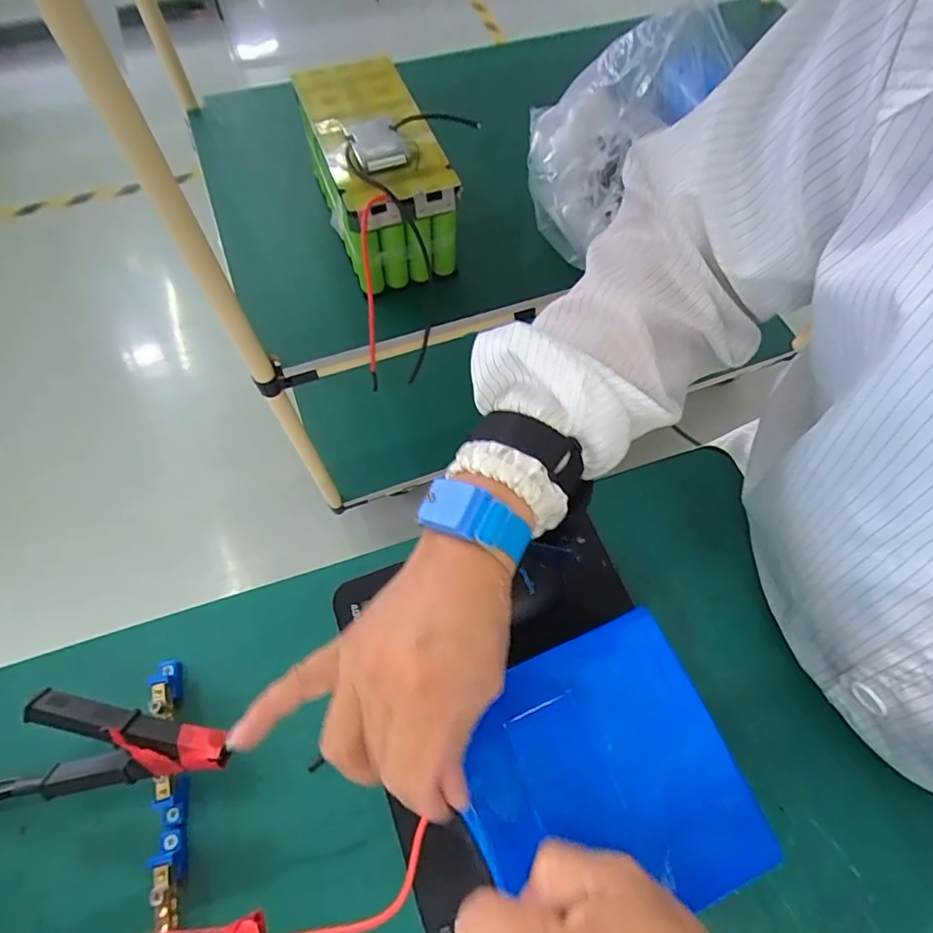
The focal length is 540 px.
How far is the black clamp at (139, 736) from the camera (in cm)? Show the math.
Edge pixels: (38, 786), (229, 752)
True span ≈ 12.0 cm
Apparent span = √((229 − 38)² + (786 − 752)²) = 194 px
Distance from the camera = focal length × true span / apparent span = 540 × 12.0 / 194 = 33.4 cm
